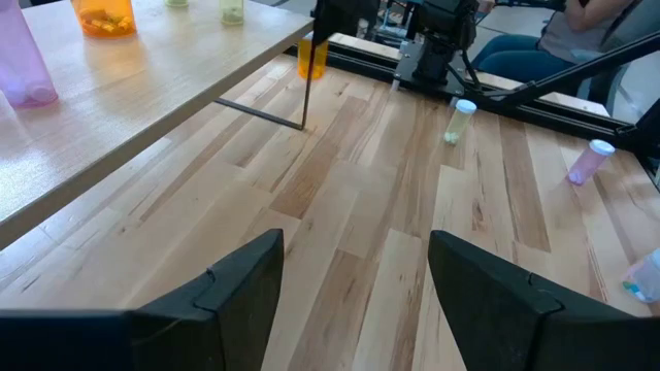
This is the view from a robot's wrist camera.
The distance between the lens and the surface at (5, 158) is 0.156 m.
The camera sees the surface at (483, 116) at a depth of 0.586 m.
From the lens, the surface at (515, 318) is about 0.067 m away.
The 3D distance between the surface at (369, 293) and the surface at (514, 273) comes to 0.236 m.
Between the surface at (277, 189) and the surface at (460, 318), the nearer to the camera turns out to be the surface at (460, 318).
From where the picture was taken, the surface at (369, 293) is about 0.298 m away.
